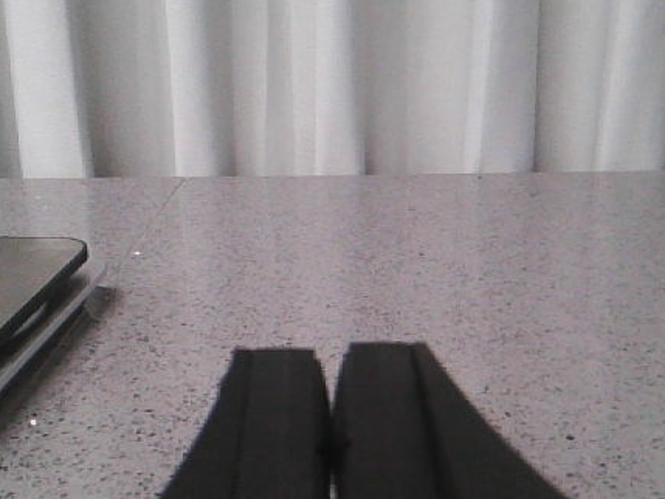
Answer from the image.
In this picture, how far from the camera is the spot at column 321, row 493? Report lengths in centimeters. 8.0 cm
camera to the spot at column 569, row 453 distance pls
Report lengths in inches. 12.5 in
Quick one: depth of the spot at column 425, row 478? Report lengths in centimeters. 8.4 cm
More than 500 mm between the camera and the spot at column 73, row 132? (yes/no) yes
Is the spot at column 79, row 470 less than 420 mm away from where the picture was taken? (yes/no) yes
